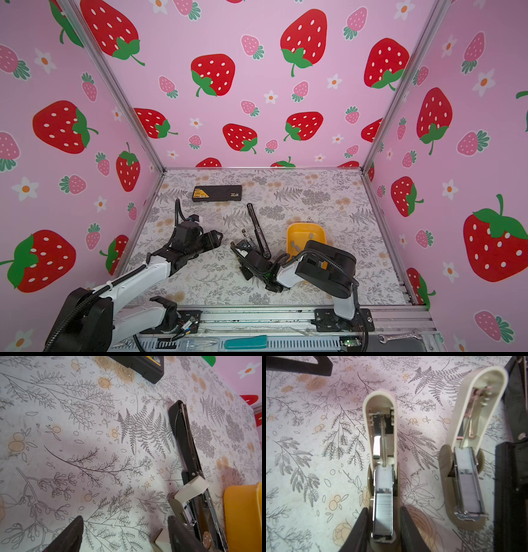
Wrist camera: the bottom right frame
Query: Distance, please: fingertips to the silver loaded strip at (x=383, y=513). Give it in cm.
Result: 1.6 centimeters
